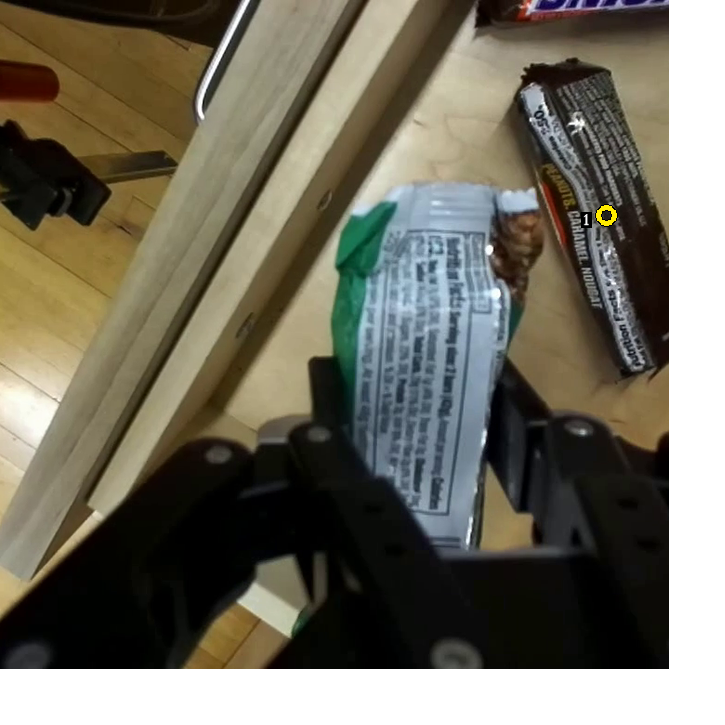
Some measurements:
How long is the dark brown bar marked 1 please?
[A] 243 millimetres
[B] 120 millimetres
[B] 120 millimetres
